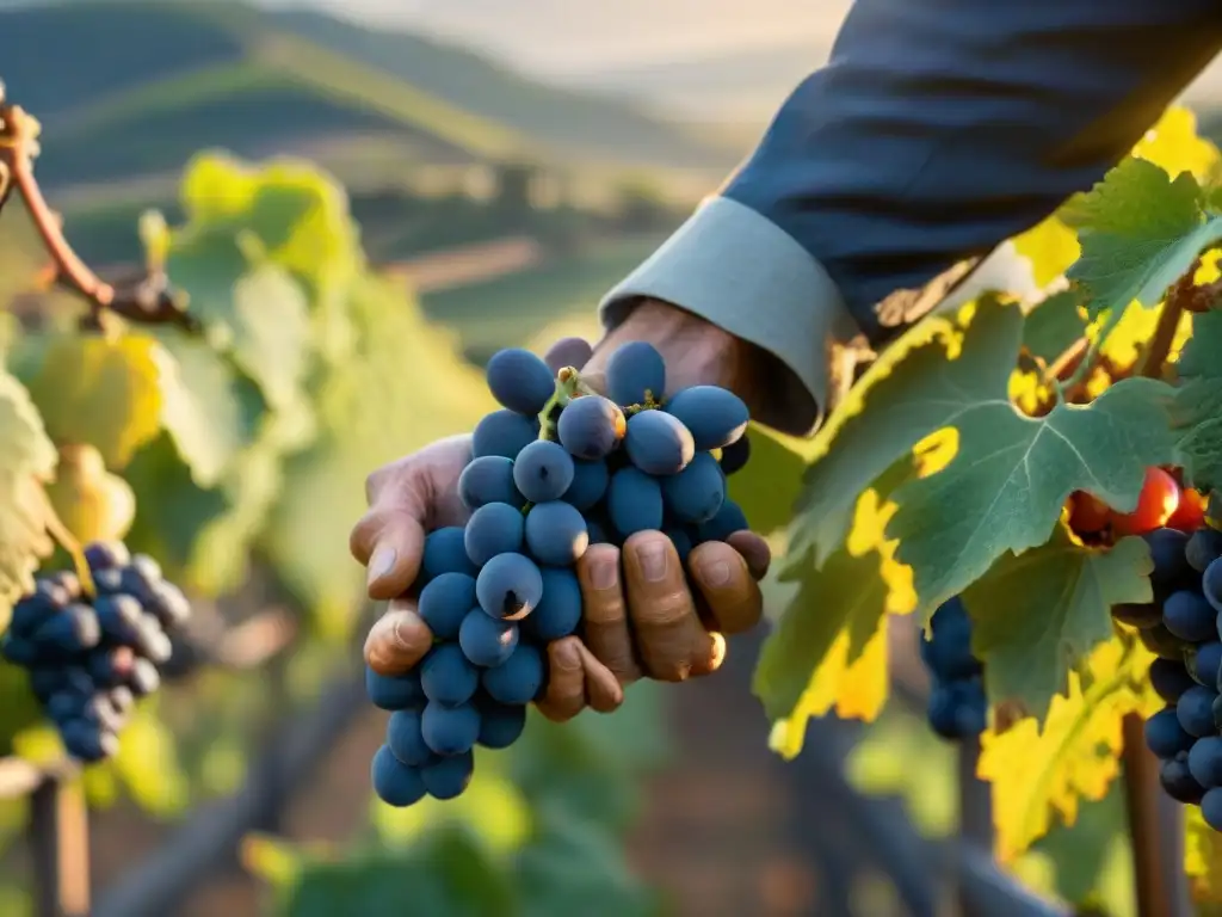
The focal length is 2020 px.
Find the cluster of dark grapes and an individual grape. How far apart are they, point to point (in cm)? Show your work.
Cluster of dark grapes: pixel (539, 541), depth ≈ 60.9 cm
Individual grape: pixel (710, 414), depth ≈ 63.6 cm
Gap across the image ≈ 6.5 cm
Depth gap = 63.6 - 60.9 = 2.7 cm
Total distance = √(gap across the image² + depth gap²) = √(6.5² + 2.7²) = 7.0 cm
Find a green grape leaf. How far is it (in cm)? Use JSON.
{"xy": [1022, 472], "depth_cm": 62.4}
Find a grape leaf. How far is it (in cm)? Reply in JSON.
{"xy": [835, 628], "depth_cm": 72.8}
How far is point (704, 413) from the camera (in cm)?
63.7
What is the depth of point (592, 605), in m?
0.624
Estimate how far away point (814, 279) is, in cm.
74.1
